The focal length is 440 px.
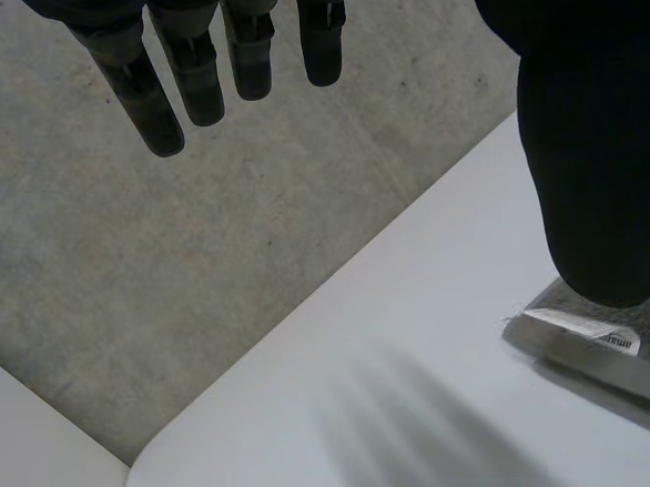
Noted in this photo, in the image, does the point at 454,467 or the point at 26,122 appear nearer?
the point at 454,467

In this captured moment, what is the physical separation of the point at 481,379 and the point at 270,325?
37.7 cm

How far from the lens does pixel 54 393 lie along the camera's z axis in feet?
1.91

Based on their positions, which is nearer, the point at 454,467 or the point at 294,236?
the point at 454,467

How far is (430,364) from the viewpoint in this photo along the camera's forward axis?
0.38m

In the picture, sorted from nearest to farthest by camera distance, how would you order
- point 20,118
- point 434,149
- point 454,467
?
point 454,467
point 20,118
point 434,149

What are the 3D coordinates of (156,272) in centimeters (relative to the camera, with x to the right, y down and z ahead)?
(-22.9, 4.0, 59.8)

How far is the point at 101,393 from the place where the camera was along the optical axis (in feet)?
1.97

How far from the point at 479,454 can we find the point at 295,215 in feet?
1.39

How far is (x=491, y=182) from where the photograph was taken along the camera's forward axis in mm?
557

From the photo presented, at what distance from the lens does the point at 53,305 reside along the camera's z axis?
0.57 metres

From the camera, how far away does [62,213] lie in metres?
0.56

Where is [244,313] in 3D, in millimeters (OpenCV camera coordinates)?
(-117, 102, 638)

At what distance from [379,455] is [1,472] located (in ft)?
1.32

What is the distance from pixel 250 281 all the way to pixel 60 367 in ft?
0.90

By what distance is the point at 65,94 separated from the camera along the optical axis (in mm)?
543

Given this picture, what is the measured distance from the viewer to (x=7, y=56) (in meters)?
0.52

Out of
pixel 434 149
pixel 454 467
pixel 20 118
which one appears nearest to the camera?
pixel 454 467

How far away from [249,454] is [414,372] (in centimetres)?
19.7

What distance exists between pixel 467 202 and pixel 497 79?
0.27 metres

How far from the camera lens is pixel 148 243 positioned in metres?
0.59

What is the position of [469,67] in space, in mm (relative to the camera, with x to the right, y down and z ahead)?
(229, -279, 685)
